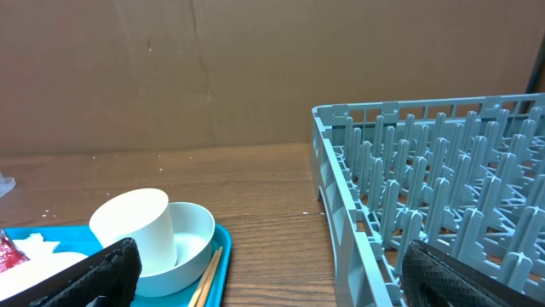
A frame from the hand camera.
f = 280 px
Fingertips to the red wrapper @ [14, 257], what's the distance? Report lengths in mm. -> 404 mm from the fingertips.
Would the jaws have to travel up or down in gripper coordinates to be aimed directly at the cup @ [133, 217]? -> Move down.
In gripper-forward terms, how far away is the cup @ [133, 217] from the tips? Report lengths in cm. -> About 15.0 cm, forward only.
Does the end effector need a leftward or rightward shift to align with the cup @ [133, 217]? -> Confirmed: left.
